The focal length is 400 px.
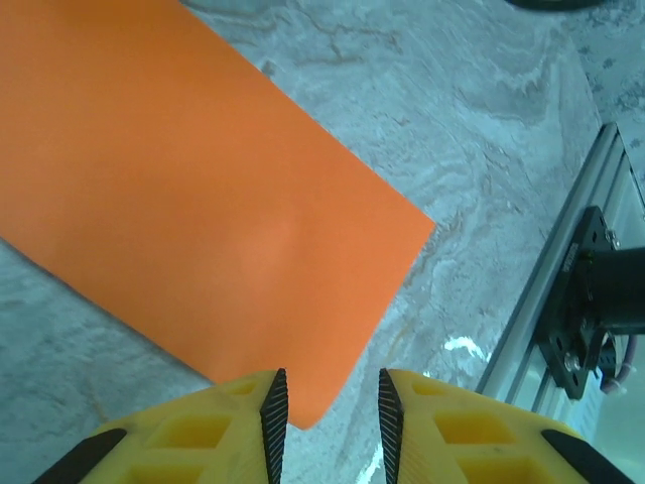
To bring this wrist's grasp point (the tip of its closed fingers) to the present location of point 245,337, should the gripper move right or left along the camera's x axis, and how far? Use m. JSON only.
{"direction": "left", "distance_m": 0.030}

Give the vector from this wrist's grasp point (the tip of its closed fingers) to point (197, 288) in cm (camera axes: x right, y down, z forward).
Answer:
(-4.4, -2.0, 3.7)

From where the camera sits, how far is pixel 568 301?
1.009ft

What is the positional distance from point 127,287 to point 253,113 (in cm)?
8.1

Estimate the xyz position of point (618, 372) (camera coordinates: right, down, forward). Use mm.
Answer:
(280, 125, 376)

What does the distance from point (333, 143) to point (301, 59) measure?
4.0 centimetres

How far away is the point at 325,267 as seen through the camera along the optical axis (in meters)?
0.166

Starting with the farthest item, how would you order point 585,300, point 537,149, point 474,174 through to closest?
1. point 537,149
2. point 585,300
3. point 474,174

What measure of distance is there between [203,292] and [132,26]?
0.299 ft

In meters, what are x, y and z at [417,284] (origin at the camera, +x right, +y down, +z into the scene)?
(0.047, 0.022, 0.206)

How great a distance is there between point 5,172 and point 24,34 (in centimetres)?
4.1

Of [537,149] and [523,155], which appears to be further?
[537,149]

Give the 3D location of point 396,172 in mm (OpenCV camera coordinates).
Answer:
(36, -37, 208)

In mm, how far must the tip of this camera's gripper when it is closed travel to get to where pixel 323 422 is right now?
72

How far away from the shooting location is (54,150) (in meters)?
0.110

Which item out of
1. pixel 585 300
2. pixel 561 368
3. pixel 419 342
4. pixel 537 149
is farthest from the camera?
pixel 537 149

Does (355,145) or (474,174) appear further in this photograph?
(474,174)

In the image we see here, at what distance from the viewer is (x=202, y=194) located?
5.36 inches

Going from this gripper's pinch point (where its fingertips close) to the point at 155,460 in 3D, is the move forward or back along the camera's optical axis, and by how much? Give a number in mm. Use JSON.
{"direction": "back", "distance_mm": 36}

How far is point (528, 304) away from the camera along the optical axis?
0.283 m

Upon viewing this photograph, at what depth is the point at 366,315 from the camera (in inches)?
6.95

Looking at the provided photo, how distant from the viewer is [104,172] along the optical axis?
11.7cm

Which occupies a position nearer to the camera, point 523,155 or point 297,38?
point 297,38

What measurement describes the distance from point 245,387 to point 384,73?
18.8 centimetres

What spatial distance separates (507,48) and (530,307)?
0.707ft

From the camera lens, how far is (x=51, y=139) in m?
0.110

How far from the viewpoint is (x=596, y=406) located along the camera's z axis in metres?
0.330
